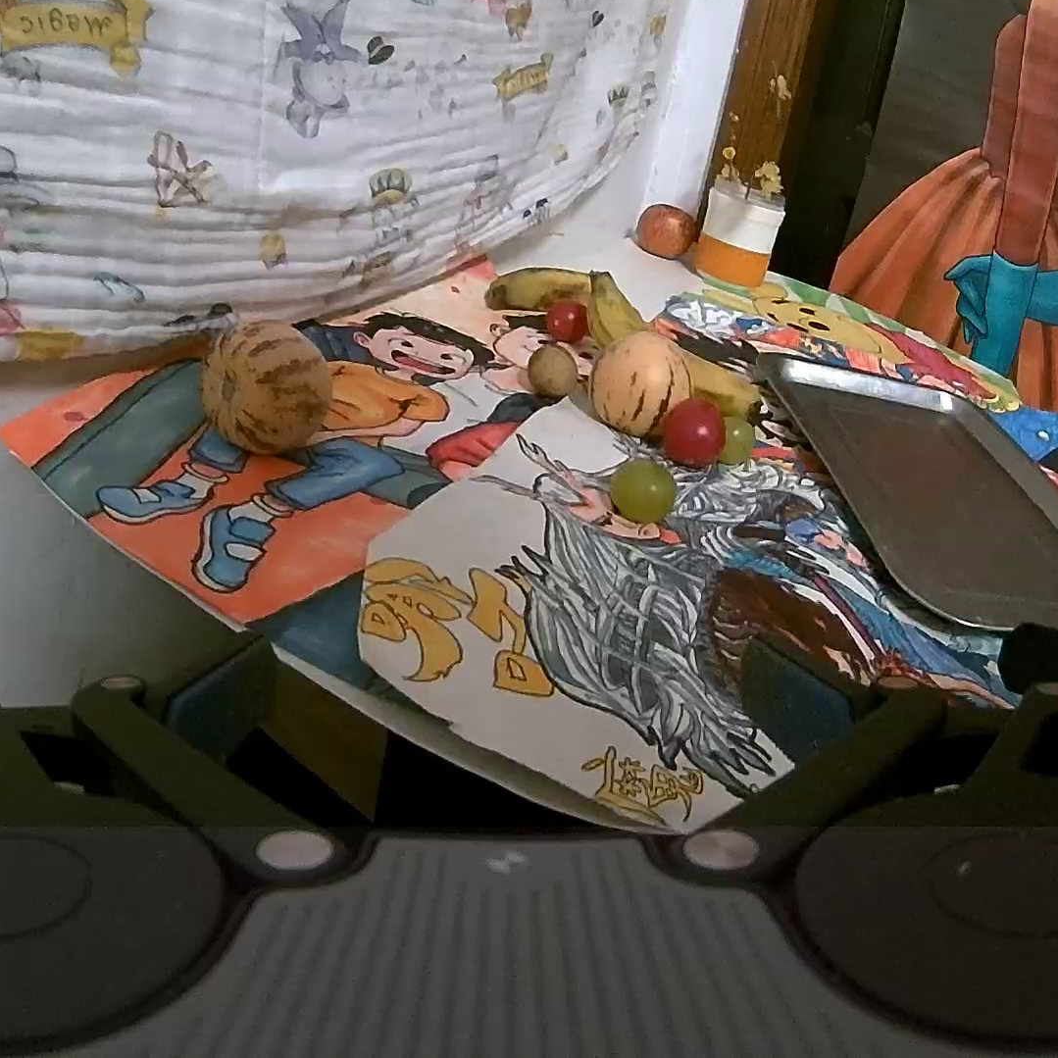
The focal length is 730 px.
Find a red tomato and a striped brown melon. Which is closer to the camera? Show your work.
Red tomato: pixel (694, 427), depth ≈ 33.3 cm
Striped brown melon: pixel (264, 374), depth ≈ 25.0 cm
Depths: 25.0 < 33.3
Closer to the camera: striped brown melon
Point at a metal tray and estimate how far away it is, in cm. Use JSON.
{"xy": [967, 525], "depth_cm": 35.4}
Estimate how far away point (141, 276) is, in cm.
25.4
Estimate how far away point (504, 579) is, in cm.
23.4
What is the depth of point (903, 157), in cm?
83.7
